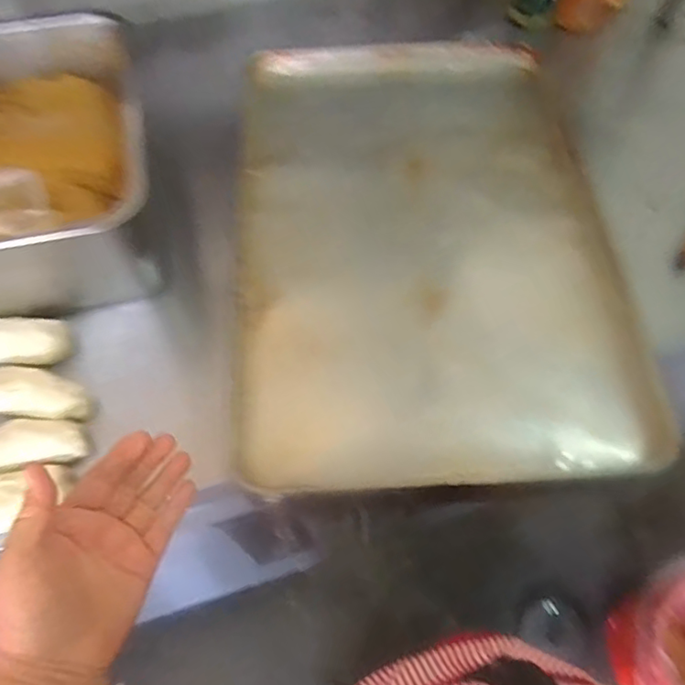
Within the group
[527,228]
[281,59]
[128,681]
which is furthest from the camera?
[128,681]

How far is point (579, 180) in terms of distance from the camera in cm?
65.4

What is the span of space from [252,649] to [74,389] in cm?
83.6

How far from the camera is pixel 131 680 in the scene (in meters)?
1.148

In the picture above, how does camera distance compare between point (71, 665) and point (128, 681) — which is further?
point (128, 681)

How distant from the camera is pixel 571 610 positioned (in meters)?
1.186

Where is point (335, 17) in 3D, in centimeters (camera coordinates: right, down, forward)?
(-0.9, -51.9, 92.6)

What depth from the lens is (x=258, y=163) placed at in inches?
27.20

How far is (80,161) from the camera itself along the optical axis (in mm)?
688

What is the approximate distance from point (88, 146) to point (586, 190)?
588 mm

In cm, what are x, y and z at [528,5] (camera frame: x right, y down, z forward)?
(30.0, -54.0, 91.2)

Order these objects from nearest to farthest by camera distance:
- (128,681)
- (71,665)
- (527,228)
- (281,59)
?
(71,665) < (527,228) < (281,59) < (128,681)

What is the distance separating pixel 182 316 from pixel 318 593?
776mm

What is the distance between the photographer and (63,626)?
31.3 centimetres

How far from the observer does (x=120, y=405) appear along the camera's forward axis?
0.683 m

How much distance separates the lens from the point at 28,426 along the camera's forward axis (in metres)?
0.589

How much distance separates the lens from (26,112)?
71.8 centimetres

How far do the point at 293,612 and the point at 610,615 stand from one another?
670mm

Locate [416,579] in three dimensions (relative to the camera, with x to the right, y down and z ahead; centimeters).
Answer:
(16.6, 52.9, 125.9)

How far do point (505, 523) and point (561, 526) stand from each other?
0.126 m

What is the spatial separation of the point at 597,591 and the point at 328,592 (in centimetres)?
58.2

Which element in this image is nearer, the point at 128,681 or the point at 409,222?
the point at 409,222

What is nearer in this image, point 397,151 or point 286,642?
point 397,151
